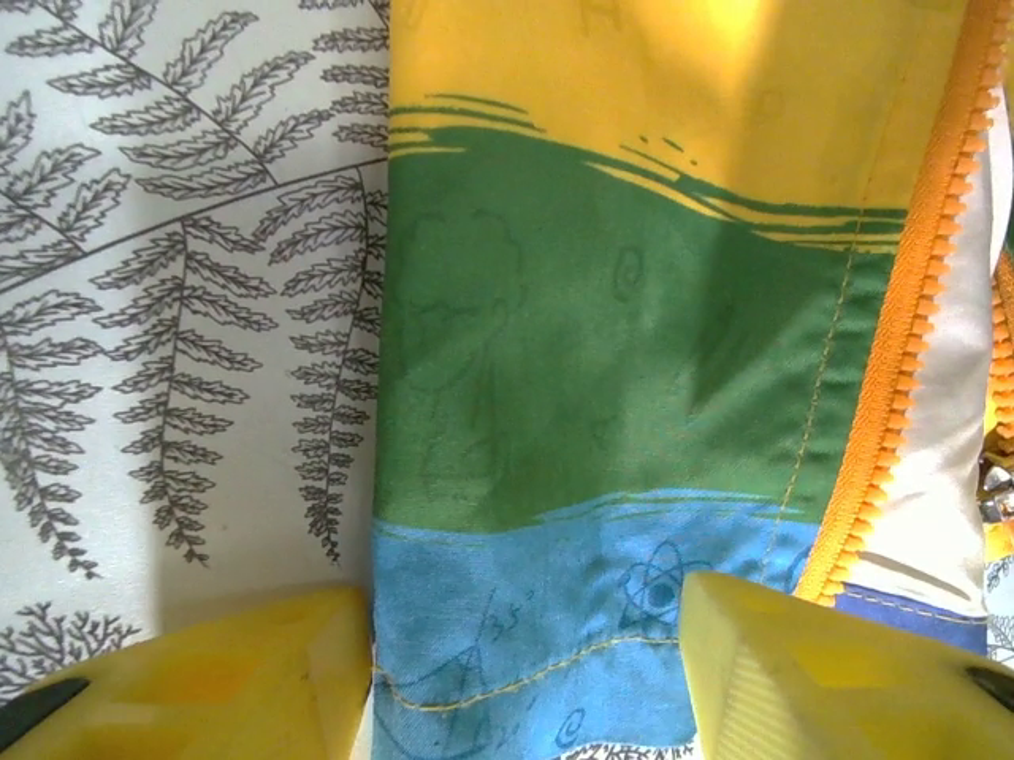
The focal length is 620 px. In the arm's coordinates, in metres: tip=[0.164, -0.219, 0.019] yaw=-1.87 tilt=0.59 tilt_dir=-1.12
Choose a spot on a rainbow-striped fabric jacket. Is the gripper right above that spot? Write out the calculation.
Rainbow-striped fabric jacket: at (602, 317)
Going straight down, the gripper lands at: (520, 603)
Offset right in the picture: about 0.013 m
Offset up in the picture: about 0.044 m
Picture right, in the arm's axes = (cos(yaw), sin(yaw)) = (cos(-1.87), sin(-1.87)) = (-0.295, -0.956)
Picture up, in the arm's axes = (-sin(yaw), cos(yaw)) = (0.956, -0.295)
Move = offset right * picture right + offset up * picture up = 0.013 * (-0.295, -0.956) + 0.044 * (0.956, -0.295) = (0.038, -0.025) m
Target = tip + move = (0.164, -0.219) + (0.038, -0.025) = (0.202, -0.244) m
Length of the move = sqrt(0.038^2 + (-0.025)^2) = 0.045 m
Lined up (within 0.02 m)? 0.045 >= 0.02, so no
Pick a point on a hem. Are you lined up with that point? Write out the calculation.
Hem: at (523, 683)
Going straight down, the gripper lands at: (520, 603)
Offset right in the picture: about 0.001 m
Offset up in the picture: about -0.014 m
Picture right, in the arm's axes = (cos(yaw), sin(yaw)) = (cos(-1.87), sin(-1.87)) = (-0.295, -0.956)
Picture up, in the arm's axes = (-sin(yaw), cos(yaw)) = (0.956, -0.295)
Move = offset right * picture right + offset up * picture up = 0.001 * (-0.295, -0.956) + (-0.014) * (0.956, -0.295) = (-0.014, 0.003) m
Target = tip + move = (0.164, -0.219) + (-0.014, 0.003) = (0.150, -0.216) m
Length of the move = sqrt((-0.014)^2 + 0.003^2) = 0.014 m
Lined up (within 0.02 m)? 0.014 < 0.02, so yes
